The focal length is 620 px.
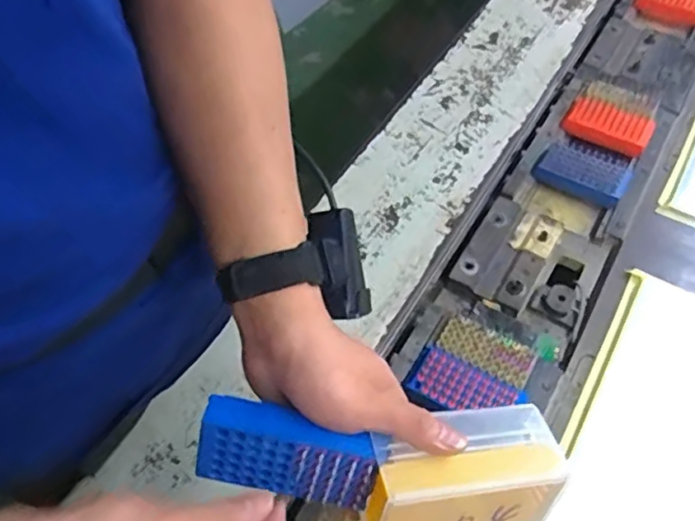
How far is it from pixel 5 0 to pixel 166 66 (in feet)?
0.389

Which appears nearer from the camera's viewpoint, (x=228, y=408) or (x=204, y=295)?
(x=228, y=408)

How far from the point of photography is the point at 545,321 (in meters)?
0.707

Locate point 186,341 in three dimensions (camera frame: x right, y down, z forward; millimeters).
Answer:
(-124, 62, 477)

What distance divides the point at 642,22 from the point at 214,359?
0.978 metres

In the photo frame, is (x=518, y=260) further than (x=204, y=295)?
Yes

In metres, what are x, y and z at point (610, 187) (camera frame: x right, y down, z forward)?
(0.340, -0.094, 0.792)

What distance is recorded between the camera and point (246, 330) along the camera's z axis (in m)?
0.377

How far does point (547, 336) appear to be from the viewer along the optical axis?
69.7 centimetres

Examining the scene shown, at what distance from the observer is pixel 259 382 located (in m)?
0.388

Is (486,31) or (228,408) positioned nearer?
(228,408)

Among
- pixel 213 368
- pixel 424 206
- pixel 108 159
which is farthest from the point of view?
pixel 424 206

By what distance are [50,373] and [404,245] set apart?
0.402 metres

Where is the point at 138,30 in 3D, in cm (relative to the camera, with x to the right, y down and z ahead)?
(-12.0, -13.2, 35.8)

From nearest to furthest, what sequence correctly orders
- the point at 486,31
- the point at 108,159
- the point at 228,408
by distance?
the point at 108,159 < the point at 228,408 < the point at 486,31

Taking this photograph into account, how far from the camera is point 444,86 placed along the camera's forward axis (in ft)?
2.838

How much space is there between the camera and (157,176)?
370 mm

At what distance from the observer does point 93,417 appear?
1.407 feet

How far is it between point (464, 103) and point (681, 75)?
37.5 centimetres

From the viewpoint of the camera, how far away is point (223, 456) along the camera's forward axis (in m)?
0.377

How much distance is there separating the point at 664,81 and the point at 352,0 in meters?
2.049

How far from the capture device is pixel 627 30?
1.029 m

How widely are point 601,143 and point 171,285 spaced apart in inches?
26.27
